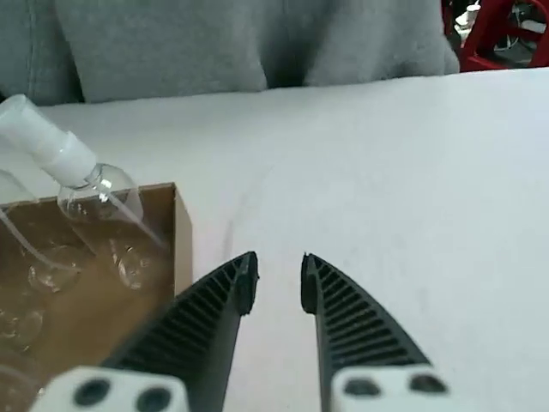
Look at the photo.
Query: The spot at column 314, row 44 vs the spot at column 48, row 377, which is nearer the lens? Reply in plain English.
Result: That would be the spot at column 48, row 377.
Query: the box wall at column 182, row 236 further than 140 mm from cam
Result: yes
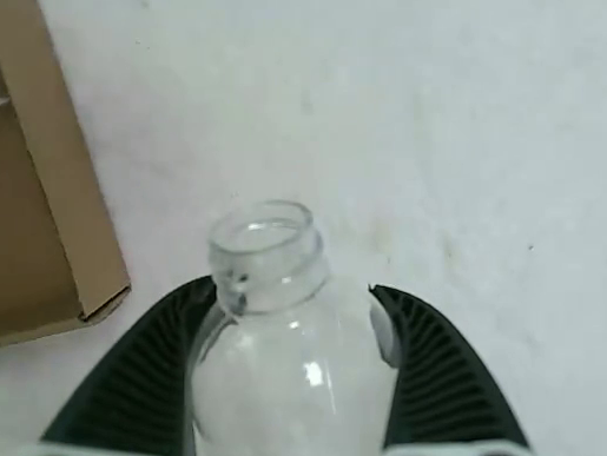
Query: the spot at column 130, row 144 further than 100 mm from cam
Result: yes
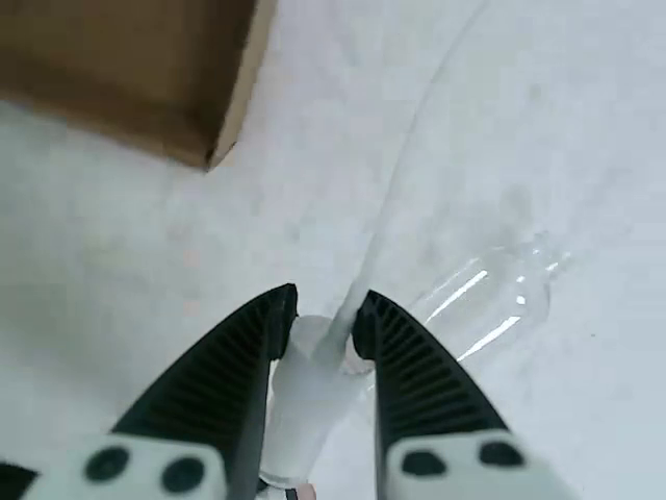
Query: the spot at column 350, row 220 further than 120 mm from cam
Result: yes
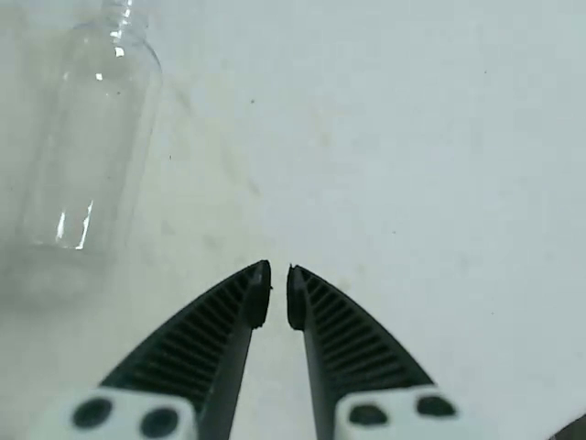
Query: the spot at column 539, row 137 further than 400 mm from cam
Result: no
